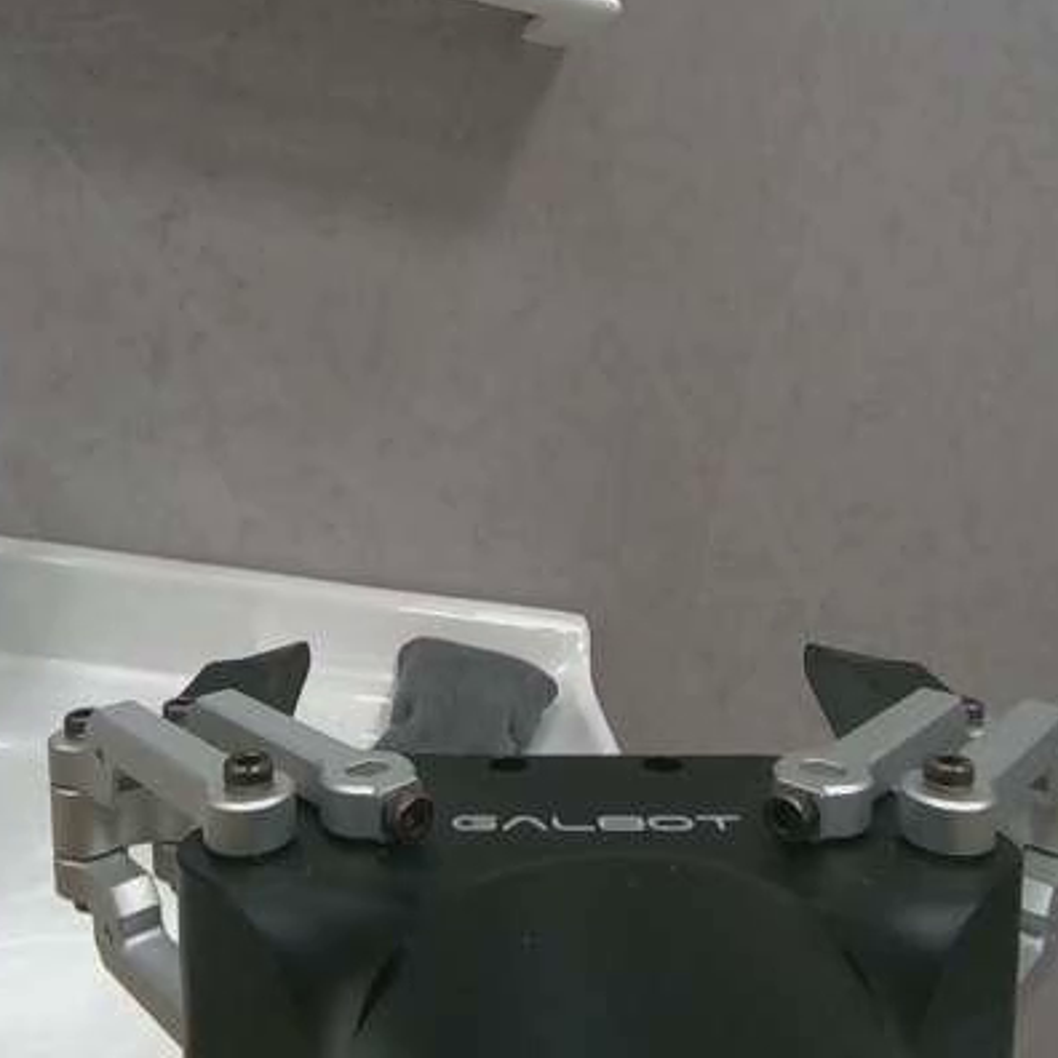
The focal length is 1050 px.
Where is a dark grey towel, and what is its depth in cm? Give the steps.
Pixel: (463, 698)
Edge pixels: (396, 690), (539, 723)
Size in the image = sqrt((539 - 396)**2 + (723 - 690)**2) = 147 px
Physical size ~ 8.8 cm
Distance = focal length * physical size / size in the image = 1050 * 8.8 / 147 = 62.9 cm
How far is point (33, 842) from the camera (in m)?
0.565
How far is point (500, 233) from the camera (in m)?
0.669
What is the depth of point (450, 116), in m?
0.647
